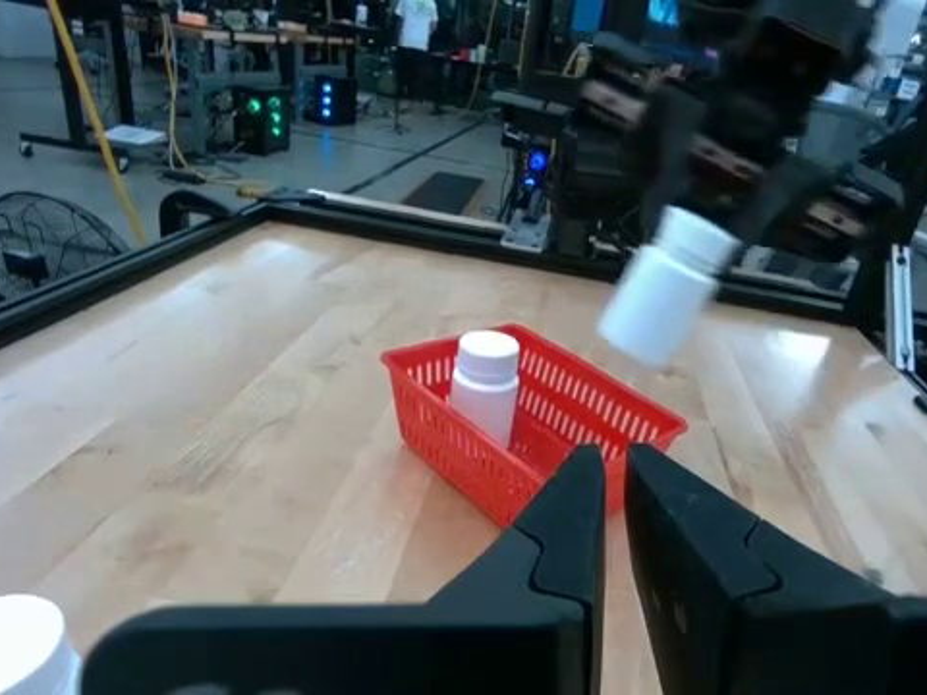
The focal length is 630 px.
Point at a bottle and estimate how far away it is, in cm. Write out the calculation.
Position in the image: (483, 379)
Edge pixels: (453, 382), (516, 391)
Size in pixels = √((516 - 453)² + (391 - 382)²) = 64 px
Real size ≈ 3.7 cm
Distance from the camera = focal length · real size / size in pixels = 630 · 3.7 / 64 = 36.4 cm
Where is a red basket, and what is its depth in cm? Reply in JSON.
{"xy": [578, 408], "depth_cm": 41.2}
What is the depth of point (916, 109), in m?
0.654
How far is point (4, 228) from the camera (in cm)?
141.5
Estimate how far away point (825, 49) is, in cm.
28.9
